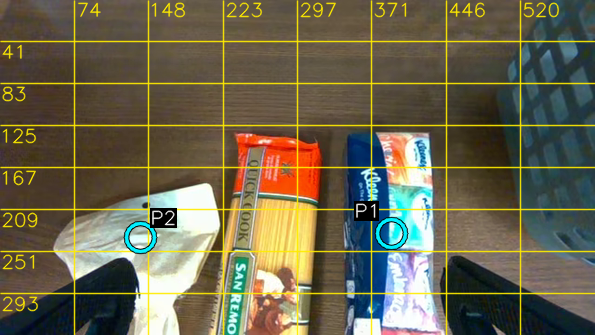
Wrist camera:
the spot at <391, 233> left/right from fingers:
Right 0.072 m.
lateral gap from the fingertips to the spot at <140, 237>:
Left 0.146 m.
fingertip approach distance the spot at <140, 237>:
0.153 m.
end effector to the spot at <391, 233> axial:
0.115 m.
